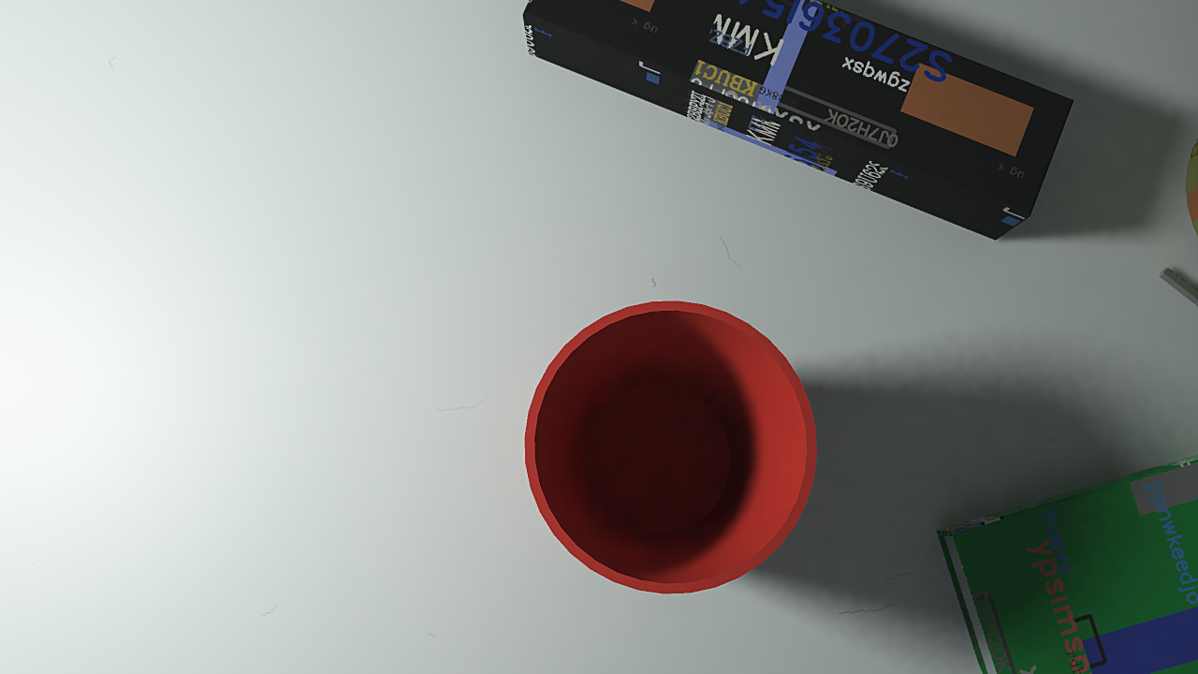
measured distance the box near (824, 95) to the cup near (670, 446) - 14.0 centimetres
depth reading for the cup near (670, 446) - 47.1 centimetres
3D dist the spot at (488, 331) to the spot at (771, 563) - 13.8 centimetres
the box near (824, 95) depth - 45.1 centimetres
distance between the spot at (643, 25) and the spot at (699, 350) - 12.4 centimetres
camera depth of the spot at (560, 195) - 48.8 centimetres
